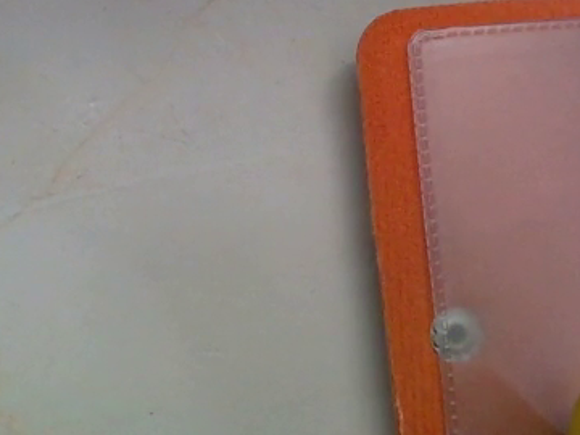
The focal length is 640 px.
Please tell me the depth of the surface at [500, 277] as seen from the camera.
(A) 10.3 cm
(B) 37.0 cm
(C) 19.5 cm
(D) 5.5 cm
(A)

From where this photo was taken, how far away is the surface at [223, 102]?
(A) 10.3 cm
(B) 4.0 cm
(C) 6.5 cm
(A)

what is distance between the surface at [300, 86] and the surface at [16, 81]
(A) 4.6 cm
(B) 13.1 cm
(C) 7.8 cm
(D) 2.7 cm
(A)

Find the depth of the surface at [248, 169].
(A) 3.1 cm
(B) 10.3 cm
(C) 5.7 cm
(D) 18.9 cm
(B)

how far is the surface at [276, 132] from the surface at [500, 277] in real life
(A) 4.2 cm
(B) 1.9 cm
(A)

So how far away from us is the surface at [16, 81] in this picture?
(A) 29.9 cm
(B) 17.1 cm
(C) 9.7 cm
(C)

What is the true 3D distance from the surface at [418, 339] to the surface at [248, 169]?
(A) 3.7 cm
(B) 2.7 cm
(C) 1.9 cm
(A)

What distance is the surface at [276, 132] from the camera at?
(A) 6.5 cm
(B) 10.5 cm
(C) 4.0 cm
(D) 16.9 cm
(B)

